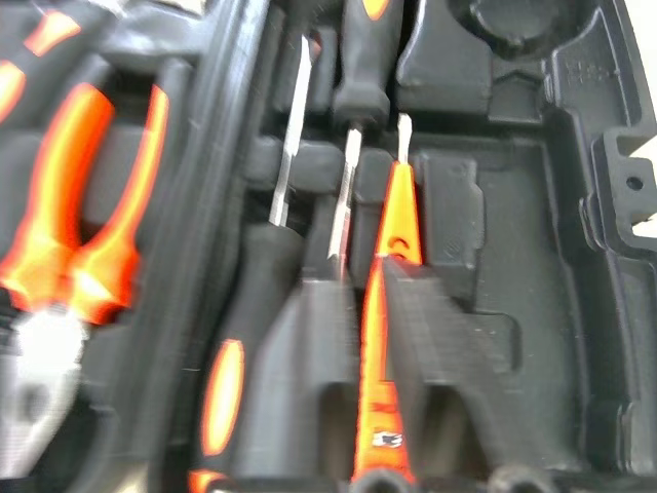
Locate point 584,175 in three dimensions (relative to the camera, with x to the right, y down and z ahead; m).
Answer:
(0.084, -0.024, 0.132)

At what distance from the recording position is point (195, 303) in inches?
4.72

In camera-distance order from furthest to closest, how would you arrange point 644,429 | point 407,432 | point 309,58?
point 309,58 → point 644,429 → point 407,432

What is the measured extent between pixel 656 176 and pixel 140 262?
7.00 inches

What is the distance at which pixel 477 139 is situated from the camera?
159 millimetres

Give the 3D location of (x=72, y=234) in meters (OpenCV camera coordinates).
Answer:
(-0.088, -0.004, 0.138)

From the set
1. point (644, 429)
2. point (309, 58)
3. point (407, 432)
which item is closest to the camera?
point (407, 432)

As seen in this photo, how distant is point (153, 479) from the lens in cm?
10.6

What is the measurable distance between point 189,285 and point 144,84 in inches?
3.71

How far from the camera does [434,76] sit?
0.489ft

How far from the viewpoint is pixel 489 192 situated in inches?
5.97

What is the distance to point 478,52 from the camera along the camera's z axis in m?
0.15

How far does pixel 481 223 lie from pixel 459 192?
0.041 ft

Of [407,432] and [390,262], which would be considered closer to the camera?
[407,432]

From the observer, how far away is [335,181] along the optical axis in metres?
0.14

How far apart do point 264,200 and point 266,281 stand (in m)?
0.03

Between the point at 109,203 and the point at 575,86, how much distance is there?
6.76 inches

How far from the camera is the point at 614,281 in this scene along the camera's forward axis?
0.12 m

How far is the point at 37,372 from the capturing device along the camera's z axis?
0.398ft

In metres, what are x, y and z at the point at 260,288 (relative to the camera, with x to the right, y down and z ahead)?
(-0.021, 0.013, 0.126)

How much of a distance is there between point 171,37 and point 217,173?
7.3 centimetres

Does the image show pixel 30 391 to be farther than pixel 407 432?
Yes

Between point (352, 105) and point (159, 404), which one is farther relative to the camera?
point (352, 105)
